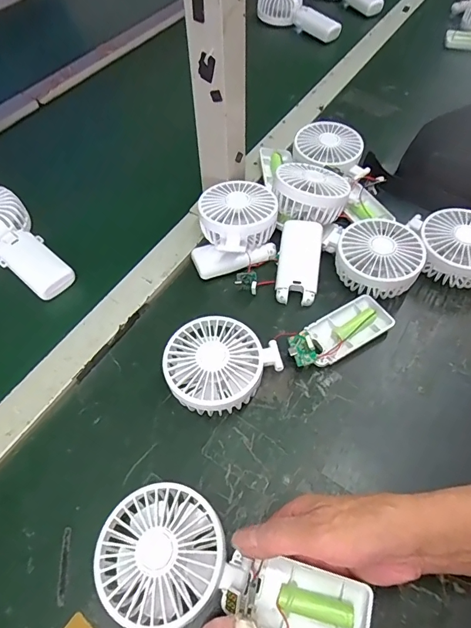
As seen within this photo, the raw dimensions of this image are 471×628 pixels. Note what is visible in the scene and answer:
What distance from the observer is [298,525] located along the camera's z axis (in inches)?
10.43

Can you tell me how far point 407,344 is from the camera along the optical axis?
16.43 inches

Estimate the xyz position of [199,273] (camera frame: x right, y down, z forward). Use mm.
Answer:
(-40, -46, 466)

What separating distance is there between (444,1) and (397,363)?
2.682ft

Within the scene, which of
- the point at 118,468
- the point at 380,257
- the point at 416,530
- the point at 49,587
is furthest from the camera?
the point at 380,257

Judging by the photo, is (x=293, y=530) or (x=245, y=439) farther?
(x=245, y=439)

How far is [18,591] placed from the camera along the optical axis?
0.311 metres

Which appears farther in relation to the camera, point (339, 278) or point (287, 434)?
point (339, 278)

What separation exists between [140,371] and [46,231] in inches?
14.70

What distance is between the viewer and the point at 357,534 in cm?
25.3

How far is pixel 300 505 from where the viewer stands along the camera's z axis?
0.290 meters

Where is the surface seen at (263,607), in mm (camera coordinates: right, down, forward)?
(19, 199, 283)

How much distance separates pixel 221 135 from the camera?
1.472 ft

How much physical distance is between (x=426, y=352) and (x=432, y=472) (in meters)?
0.115

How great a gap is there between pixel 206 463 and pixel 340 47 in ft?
2.735

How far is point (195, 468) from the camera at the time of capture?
357 mm

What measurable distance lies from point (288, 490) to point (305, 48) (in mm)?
818

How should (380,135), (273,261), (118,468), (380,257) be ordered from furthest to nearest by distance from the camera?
1. (380,135)
2. (273,261)
3. (380,257)
4. (118,468)

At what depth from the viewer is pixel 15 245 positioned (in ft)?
1.528

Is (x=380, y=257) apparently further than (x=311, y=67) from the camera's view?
No

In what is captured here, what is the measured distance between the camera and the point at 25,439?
36.9cm

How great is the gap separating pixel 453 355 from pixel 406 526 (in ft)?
0.669

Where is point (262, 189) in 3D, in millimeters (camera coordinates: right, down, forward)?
(31, -142, 478)
